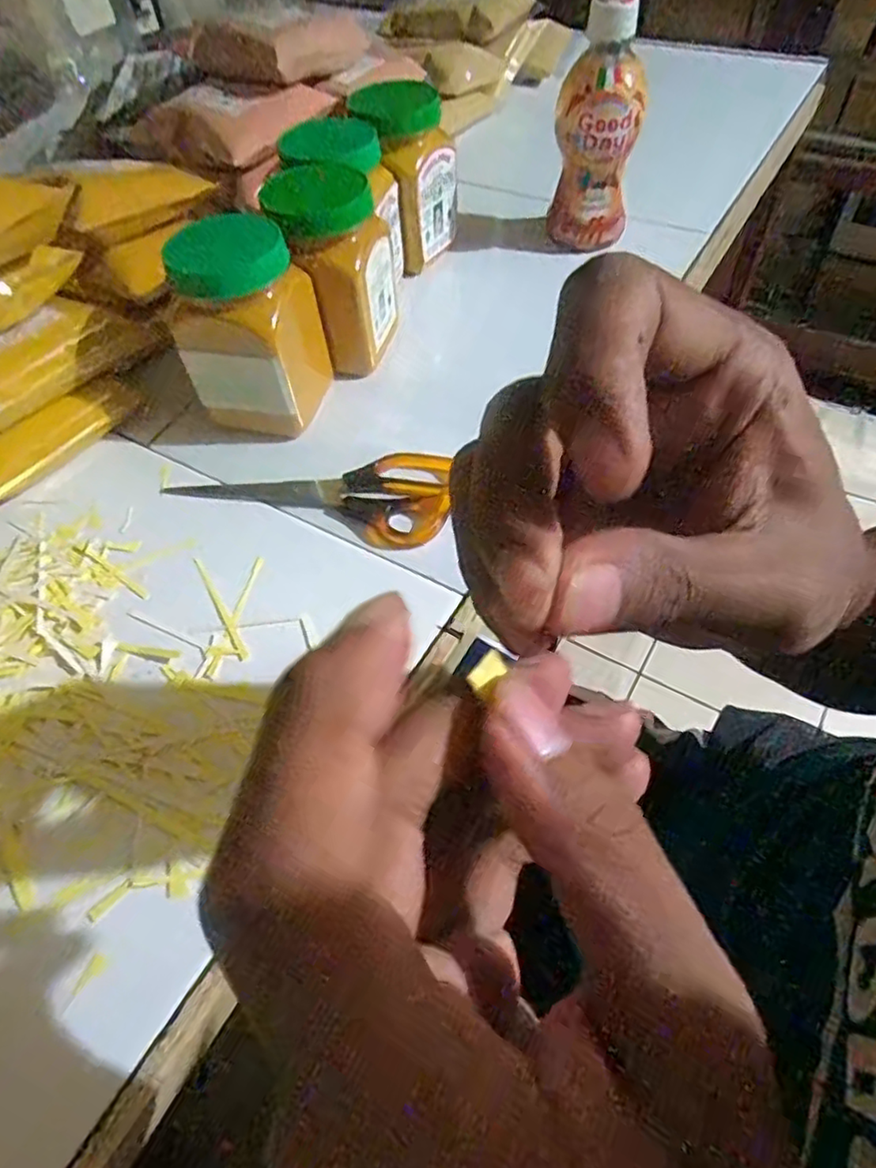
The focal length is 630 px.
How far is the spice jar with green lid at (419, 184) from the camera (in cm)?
46.6
